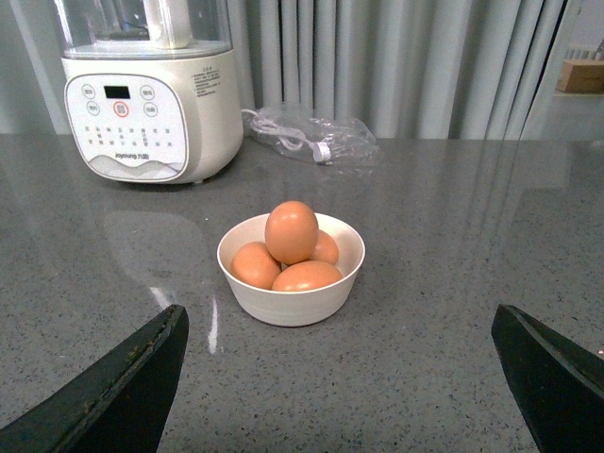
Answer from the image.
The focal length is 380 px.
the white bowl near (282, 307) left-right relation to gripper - Left
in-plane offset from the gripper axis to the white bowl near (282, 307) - Left: 23mm, down: 113mm
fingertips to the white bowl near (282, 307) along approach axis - 131mm
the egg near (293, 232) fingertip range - 184mm
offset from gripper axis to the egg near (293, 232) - Left: 16mm, down: 73mm
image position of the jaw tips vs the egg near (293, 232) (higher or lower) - Lower
